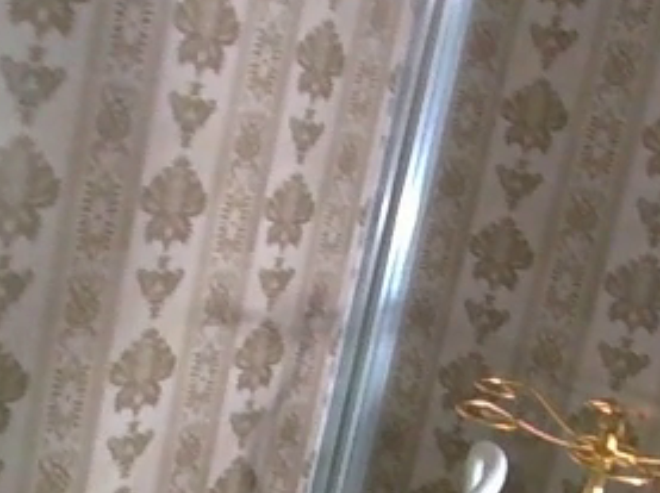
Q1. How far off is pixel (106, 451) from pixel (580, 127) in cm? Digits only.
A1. 50.1

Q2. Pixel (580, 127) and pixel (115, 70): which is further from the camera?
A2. pixel (580, 127)

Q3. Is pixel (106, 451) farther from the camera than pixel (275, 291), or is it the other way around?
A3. pixel (275, 291)

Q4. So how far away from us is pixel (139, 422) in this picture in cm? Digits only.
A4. 74.8

